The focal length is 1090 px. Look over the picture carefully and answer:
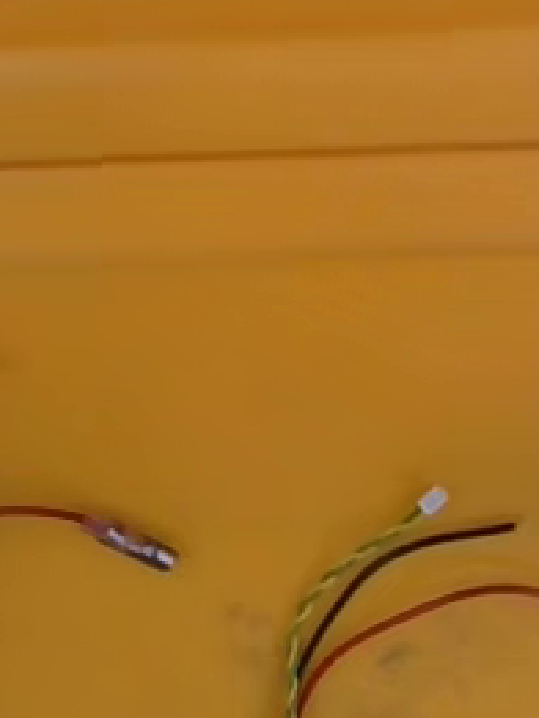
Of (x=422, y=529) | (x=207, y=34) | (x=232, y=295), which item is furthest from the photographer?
(x=422, y=529)

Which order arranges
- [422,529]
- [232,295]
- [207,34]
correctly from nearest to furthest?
[207,34], [232,295], [422,529]

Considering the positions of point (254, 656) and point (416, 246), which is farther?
point (254, 656)

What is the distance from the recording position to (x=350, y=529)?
23.7cm

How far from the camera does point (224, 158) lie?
14.3 cm

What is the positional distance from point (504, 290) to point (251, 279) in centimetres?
5.0

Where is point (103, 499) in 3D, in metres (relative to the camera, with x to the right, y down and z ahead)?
(-0.036, 0.030, 0.235)

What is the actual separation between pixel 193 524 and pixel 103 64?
0.403 ft

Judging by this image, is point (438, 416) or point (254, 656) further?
point (254, 656)

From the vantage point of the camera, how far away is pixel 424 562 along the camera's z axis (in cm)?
24.1

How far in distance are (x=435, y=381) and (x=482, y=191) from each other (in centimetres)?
8.4

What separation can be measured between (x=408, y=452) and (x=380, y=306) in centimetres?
3.3

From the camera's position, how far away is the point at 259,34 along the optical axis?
14.1 cm

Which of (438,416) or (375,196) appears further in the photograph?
(438,416)

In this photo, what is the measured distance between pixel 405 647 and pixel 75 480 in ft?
0.275

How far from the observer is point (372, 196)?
14.4cm

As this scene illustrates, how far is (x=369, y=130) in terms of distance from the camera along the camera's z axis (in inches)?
5.57

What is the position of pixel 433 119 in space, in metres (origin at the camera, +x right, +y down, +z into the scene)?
(0.021, -0.031, 0.141)

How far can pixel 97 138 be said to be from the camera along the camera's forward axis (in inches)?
5.58

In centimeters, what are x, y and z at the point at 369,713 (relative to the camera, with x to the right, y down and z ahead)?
(2.3, 8.2, 25.7)

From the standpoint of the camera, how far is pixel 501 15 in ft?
0.496

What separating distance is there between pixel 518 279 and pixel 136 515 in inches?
3.72

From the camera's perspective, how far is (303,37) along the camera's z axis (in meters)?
0.139
